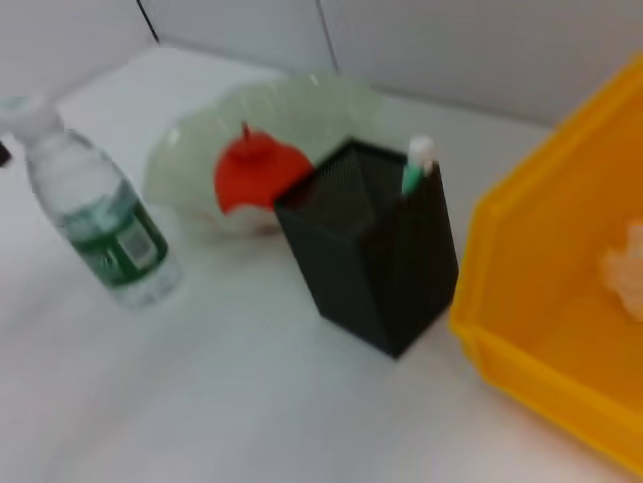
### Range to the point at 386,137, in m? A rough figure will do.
0.57 m.

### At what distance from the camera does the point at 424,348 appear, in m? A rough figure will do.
0.38 m.

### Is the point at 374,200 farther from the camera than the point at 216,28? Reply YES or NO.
NO.

